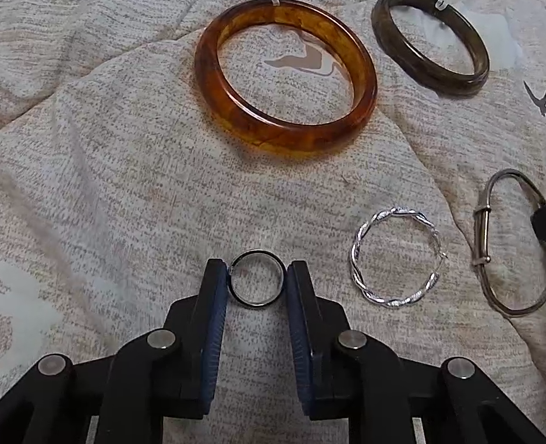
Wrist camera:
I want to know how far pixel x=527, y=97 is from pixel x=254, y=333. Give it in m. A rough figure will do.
0.20 m
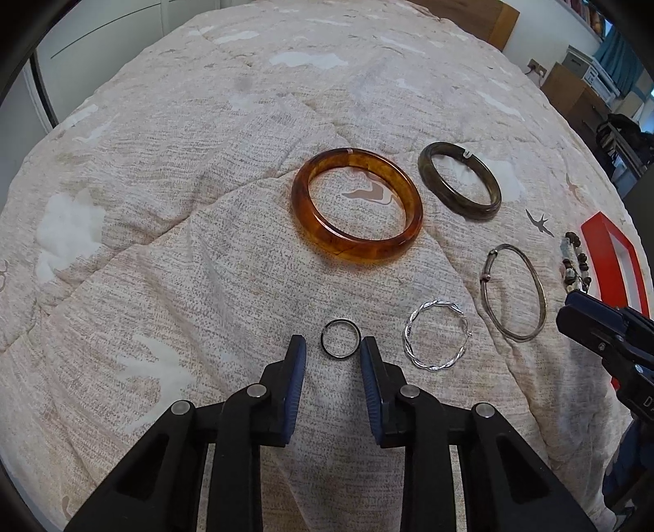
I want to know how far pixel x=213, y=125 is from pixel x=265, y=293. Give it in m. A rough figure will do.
0.14 m
